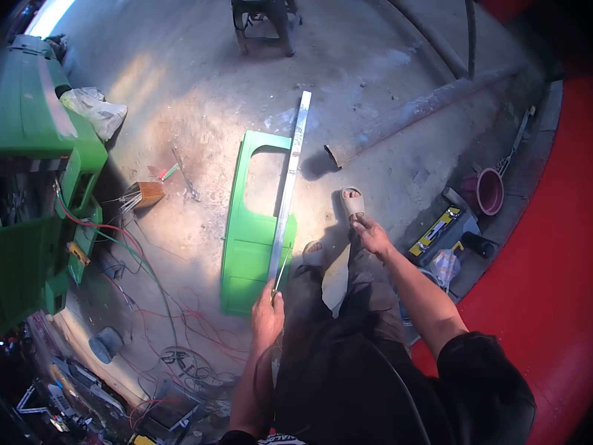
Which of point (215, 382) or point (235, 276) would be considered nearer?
point (235, 276)

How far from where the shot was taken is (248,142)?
1.151 metres

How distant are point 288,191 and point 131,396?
342.7 cm

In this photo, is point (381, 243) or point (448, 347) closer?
point (448, 347)

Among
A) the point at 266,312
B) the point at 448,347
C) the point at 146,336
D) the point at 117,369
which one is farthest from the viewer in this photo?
the point at 117,369

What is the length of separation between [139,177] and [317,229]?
1.282m

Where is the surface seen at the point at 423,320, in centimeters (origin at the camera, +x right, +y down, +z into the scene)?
(24.3, 18.2, 35.1)

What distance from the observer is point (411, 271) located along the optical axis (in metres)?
0.431

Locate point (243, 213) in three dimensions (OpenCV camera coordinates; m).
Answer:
(-0.282, -0.047, 1.196)

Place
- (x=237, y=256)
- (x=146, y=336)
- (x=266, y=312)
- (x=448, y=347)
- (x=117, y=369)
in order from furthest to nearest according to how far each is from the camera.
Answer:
(x=117, y=369) → (x=146, y=336) → (x=237, y=256) → (x=266, y=312) → (x=448, y=347)

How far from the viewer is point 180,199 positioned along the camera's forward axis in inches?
51.50

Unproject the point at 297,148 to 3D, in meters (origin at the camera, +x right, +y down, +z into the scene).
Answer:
(0.005, -0.389, 1.144)

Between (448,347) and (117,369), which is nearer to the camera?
(448,347)

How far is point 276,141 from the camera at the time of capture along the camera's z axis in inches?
45.70

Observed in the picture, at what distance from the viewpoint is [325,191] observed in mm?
1261

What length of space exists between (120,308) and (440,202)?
2.725 m

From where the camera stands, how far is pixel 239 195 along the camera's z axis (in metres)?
1.186

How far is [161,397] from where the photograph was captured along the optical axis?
1.631 metres

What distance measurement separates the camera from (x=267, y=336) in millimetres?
466

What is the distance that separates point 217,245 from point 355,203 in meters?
0.849

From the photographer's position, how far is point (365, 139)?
95.1 cm

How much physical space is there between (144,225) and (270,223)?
97.2 cm

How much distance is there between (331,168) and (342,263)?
1.767 feet
